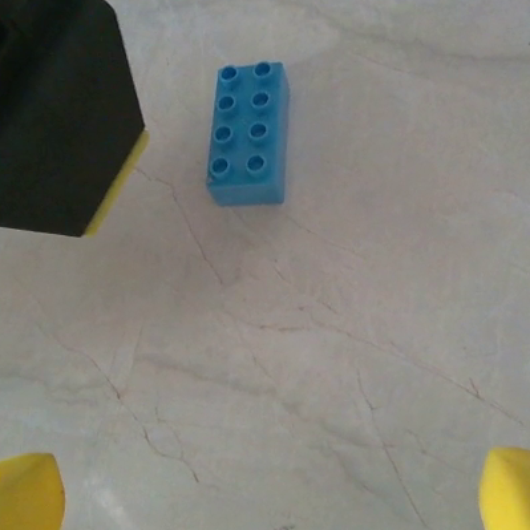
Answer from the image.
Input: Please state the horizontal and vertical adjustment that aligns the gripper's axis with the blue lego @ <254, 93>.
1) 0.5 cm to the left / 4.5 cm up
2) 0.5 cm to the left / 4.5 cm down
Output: 1) 0.5 cm to the left / 4.5 cm up
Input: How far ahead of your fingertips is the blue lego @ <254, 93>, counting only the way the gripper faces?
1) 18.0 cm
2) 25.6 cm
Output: 1) 18.0 cm
